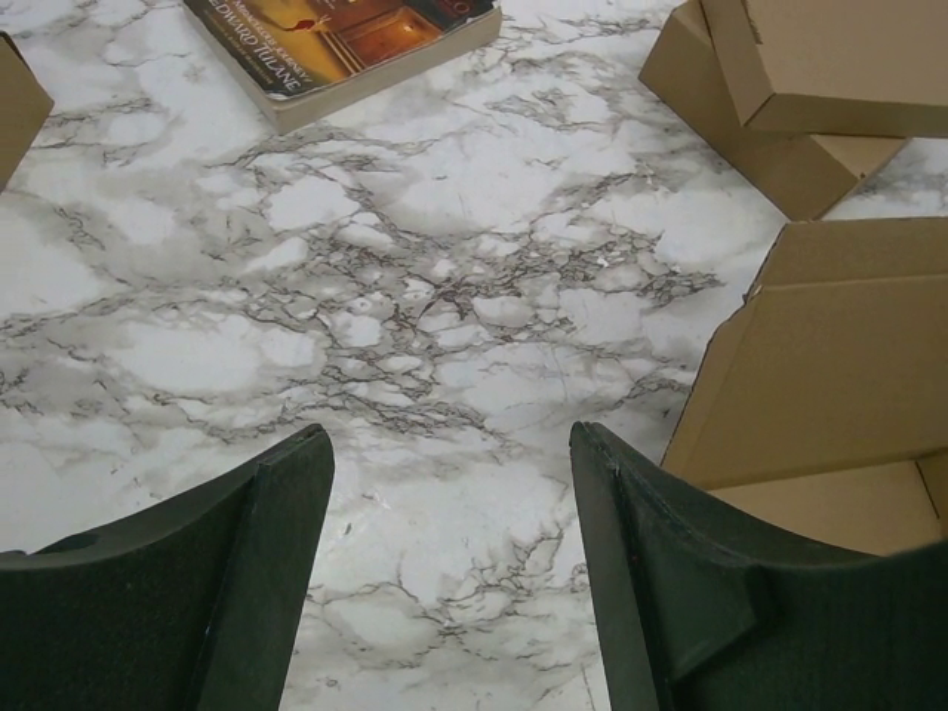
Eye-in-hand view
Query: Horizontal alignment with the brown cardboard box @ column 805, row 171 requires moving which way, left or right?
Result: Right!
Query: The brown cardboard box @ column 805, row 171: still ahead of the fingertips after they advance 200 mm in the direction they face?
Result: yes
